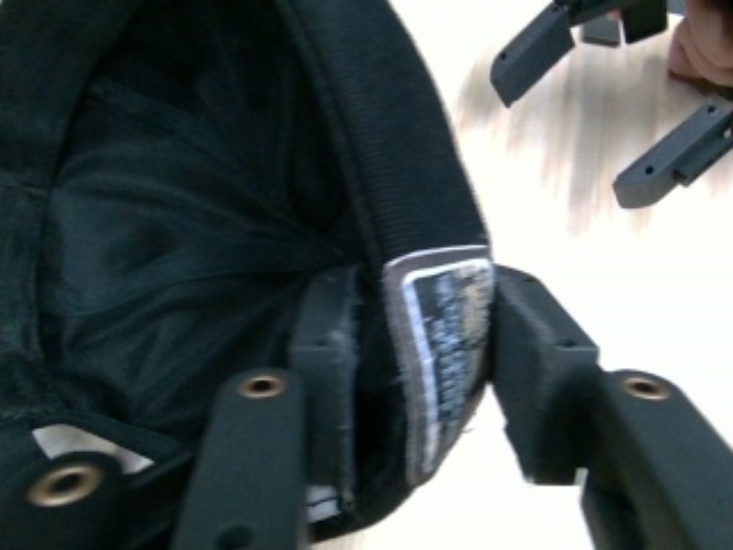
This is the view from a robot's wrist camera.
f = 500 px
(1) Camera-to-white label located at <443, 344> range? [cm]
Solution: 8.1 cm
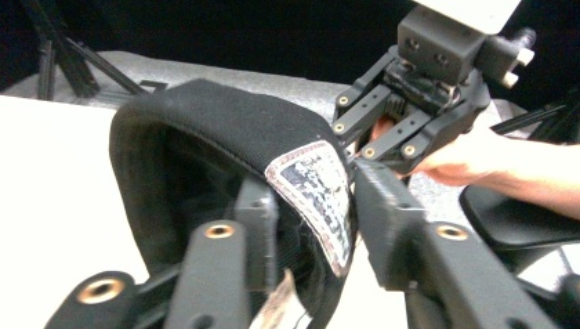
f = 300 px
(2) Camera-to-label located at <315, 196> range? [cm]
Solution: 10.7 cm
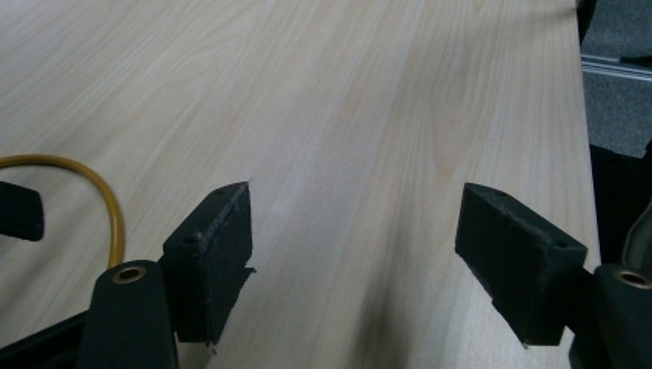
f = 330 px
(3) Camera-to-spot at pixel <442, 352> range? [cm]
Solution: 12.9 cm
